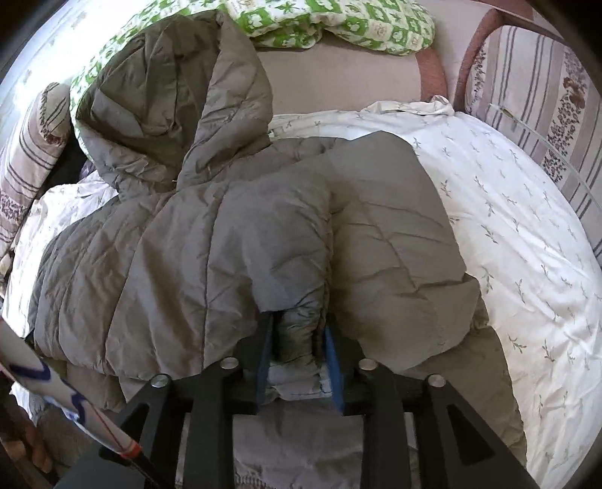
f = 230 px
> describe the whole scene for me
a puffy grey-brown jacket with a hood is spread out and partly folded over on a white sheet with a small sprig print. two black gripper fingers reach in from the bottom and are at the fabric. striped cushions sit on both sides, and a green and white patterned cloth is bunched up at the back.
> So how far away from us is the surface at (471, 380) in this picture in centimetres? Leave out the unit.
9.4
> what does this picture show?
a gripper is holding onto a grey-brown puffy hooded jacket that's laid out on a soft surface with a white printed sheet.
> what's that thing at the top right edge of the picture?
a striped, floral-patterned cushion
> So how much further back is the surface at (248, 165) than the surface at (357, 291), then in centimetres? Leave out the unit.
10.6
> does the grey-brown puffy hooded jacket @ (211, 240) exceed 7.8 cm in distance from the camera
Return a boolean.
True
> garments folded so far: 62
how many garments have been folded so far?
62 garments
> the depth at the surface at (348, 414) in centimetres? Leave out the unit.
6.4
